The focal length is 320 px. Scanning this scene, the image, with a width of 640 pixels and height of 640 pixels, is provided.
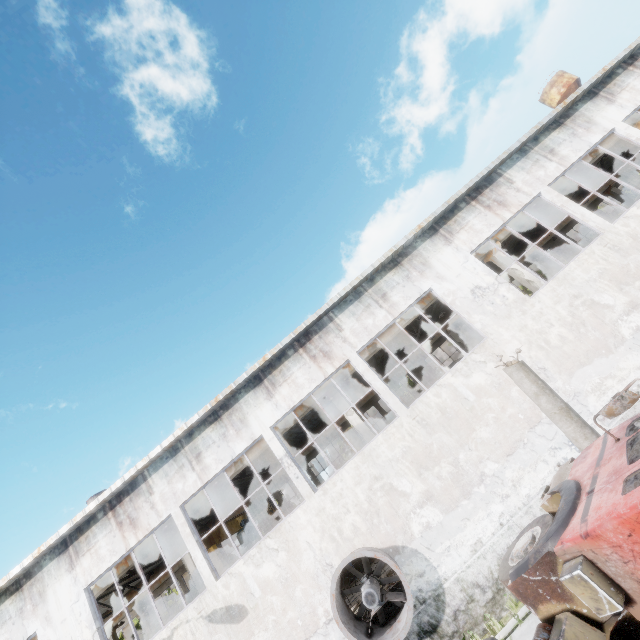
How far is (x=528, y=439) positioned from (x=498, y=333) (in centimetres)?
339

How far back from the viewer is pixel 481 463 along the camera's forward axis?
974 centimetres

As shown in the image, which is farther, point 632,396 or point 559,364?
point 559,364

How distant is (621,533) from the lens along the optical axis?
3.31 m

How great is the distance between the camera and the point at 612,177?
12086mm

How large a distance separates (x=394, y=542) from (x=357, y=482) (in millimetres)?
1888

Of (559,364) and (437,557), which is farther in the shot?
(559,364)

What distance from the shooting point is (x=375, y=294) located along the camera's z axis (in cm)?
1229

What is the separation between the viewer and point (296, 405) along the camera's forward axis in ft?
38.2

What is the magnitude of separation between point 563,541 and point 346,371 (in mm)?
10745

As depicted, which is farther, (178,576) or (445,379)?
(178,576)

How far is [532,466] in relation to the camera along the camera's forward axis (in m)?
9.46

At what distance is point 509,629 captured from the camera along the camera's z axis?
25.7ft

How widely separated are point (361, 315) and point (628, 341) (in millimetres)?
8406

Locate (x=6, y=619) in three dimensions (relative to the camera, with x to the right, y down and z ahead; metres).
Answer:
(-10.83, 10.35, 11.05)

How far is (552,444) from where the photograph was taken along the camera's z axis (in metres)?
9.54

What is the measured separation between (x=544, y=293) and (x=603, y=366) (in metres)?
2.81

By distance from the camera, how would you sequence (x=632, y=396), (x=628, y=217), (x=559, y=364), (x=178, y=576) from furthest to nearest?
1. (x=178, y=576)
2. (x=628, y=217)
3. (x=559, y=364)
4. (x=632, y=396)

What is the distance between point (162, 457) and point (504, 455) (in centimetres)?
1167

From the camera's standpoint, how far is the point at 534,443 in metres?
9.64

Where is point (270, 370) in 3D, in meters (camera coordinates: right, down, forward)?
(-1.88, 1.91, 12.12)

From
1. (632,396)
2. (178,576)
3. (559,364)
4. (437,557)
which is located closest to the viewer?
(632,396)

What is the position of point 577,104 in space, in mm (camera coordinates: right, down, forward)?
(10687, -8944, 13281)
